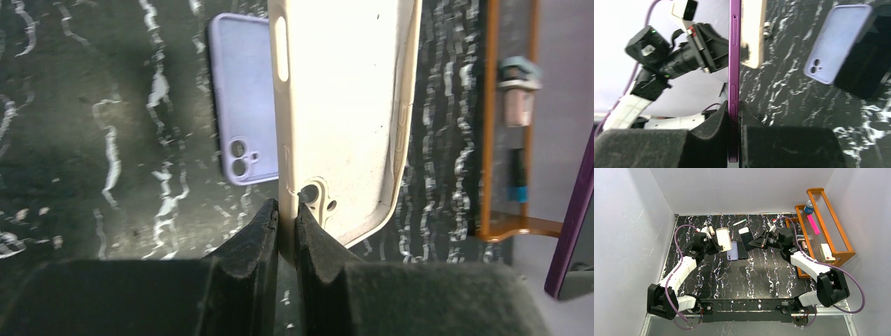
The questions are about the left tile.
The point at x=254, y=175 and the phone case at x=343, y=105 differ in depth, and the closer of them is the phone case at x=343, y=105.
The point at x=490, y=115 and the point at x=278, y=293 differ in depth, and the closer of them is the point at x=278, y=293.
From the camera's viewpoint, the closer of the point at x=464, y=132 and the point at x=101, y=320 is the point at x=101, y=320.
